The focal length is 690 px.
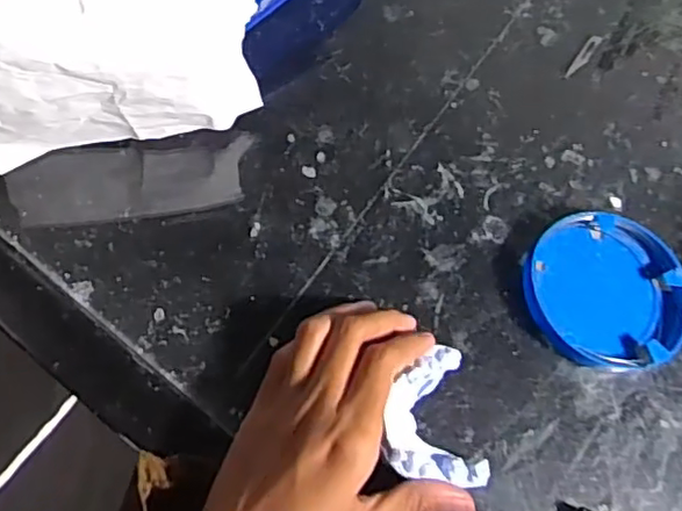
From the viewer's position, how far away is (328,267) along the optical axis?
0.364 metres

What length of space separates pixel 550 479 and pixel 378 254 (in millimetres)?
129

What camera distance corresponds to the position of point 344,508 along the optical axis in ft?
0.959

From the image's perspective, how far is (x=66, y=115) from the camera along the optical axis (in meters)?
0.320

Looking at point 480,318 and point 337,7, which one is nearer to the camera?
point 480,318

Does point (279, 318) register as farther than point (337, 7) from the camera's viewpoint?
No

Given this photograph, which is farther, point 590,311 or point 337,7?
point 337,7

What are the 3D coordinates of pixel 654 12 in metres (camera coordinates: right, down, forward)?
(0.197, -0.157, 0.446)

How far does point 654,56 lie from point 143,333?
34.6cm

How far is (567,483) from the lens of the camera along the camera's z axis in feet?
1.147

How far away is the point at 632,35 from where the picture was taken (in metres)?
0.438

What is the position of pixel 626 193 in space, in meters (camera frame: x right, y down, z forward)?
(0.155, -0.037, 0.400)

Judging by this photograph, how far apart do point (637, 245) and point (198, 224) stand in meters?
0.232

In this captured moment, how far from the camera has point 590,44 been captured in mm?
432

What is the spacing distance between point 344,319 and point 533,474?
0.375 feet

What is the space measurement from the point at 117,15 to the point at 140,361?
166 millimetres

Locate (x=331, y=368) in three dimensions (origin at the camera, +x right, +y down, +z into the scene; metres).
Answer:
(-0.006, 0.047, 0.310)

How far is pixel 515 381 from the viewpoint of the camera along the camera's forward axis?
14.24 inches

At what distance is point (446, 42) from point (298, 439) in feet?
0.845

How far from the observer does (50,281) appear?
0.339m

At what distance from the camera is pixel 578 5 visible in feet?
1.449
